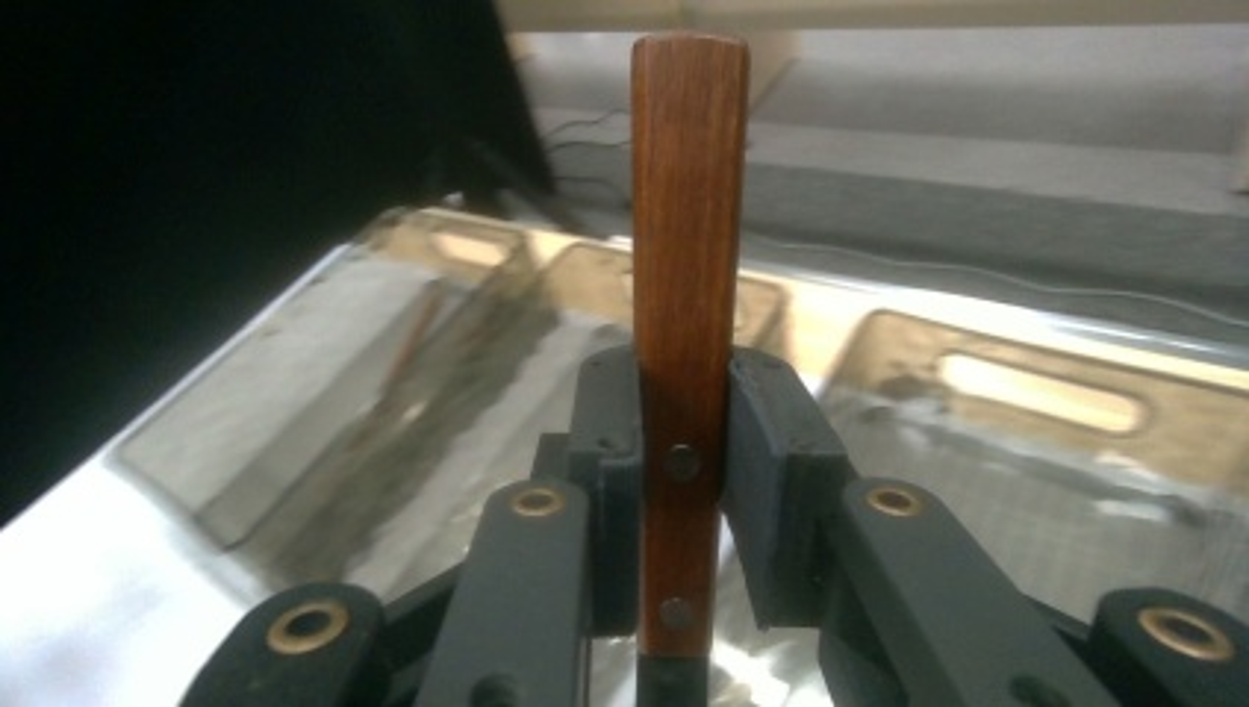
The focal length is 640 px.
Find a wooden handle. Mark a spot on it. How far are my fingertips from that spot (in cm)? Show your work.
Where the fingertips would meet: at (674, 391), depth ≈ 11.2 cm
Wooden handle: at (690, 69), depth ≈ 7.7 cm
Forward = object depth - fingertip depth = 7.7 - 11.2 = -3.5 cm
Right of the fingertips ≈ -0.1 cm
Down from the fingertips ≈ -4.1 cm
Distance = sqrt(forward^2 + right^2 + down^2) = sqrt((-3.5)^2 + (-0.1)^2 + (-4.1)^2) = 5.4 cm
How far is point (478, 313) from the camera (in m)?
0.410
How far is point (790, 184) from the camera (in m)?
1.674
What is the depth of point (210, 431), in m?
0.440
